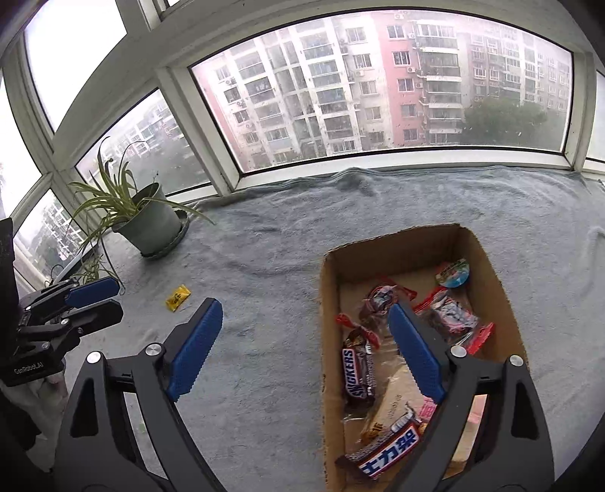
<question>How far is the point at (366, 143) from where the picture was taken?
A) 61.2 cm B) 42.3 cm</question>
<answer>B) 42.3 cm</answer>
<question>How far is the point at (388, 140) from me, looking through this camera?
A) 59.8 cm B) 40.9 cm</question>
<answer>B) 40.9 cm</answer>
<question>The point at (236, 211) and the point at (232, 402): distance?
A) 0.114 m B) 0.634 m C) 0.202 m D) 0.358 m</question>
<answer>D) 0.358 m</answer>
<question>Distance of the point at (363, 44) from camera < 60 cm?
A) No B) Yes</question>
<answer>B) Yes</answer>
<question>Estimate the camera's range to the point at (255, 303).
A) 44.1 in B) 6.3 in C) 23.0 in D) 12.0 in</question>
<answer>D) 12.0 in</answer>
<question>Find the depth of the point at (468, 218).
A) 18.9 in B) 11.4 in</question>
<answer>B) 11.4 in</answer>
